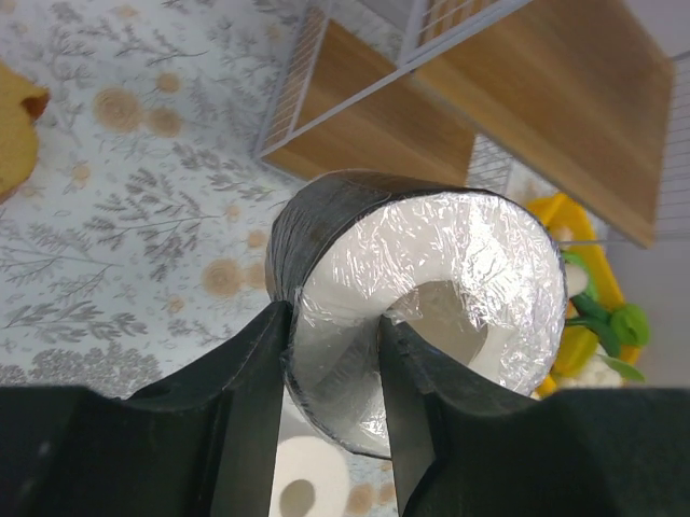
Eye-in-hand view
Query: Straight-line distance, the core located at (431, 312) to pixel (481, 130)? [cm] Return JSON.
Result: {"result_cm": 18.0}
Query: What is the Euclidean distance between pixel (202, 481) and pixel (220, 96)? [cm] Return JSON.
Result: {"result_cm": 42.8}
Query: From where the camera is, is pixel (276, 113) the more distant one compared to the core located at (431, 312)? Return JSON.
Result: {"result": true}
